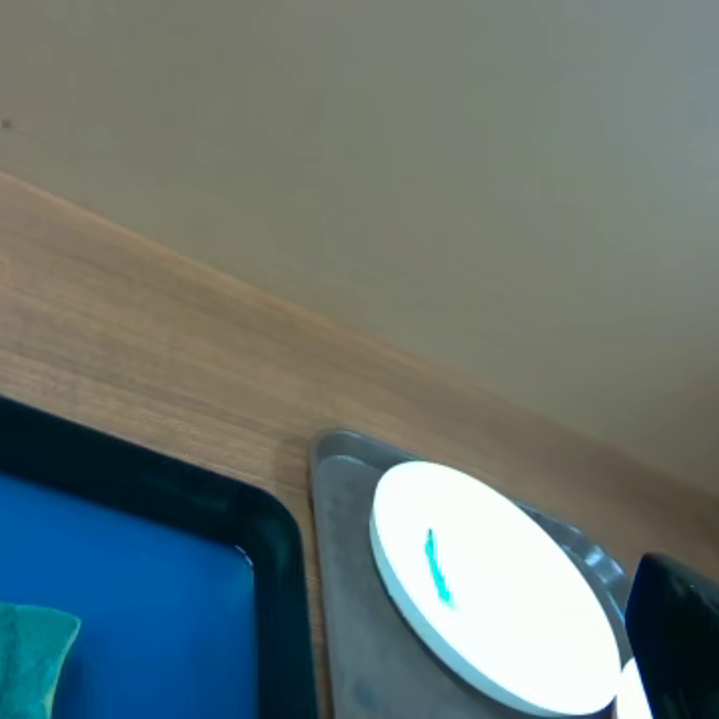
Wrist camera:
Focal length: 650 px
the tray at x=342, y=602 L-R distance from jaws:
right 0.02 metres
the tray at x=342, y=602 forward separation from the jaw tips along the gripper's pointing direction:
0.19 metres
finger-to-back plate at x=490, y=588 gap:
0.37 metres
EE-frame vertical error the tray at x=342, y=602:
down 0.20 metres
